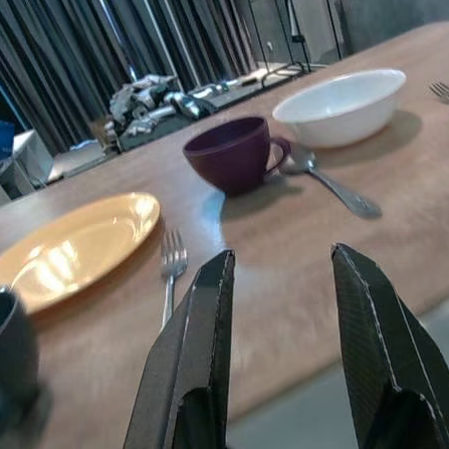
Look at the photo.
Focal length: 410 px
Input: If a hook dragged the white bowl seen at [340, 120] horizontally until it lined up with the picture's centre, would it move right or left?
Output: left
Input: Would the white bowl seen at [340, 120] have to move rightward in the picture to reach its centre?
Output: no
